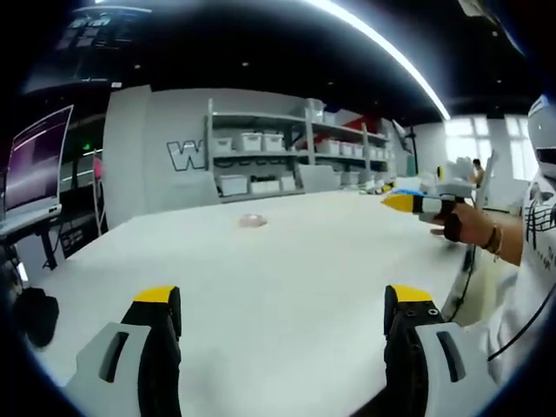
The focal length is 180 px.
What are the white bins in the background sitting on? On grey metal shelves
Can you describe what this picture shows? A gripper's view over a large white table in a workshop-like room, with shelves of white bins at the back and a person's arm reaching in at the right.
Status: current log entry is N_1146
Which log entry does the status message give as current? The current log entry is N_1146.
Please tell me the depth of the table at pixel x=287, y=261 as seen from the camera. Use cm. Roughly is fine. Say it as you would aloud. Twenty-eight centimetres.
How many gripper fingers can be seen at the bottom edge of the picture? There are two gripper fingers at the bottom edge.
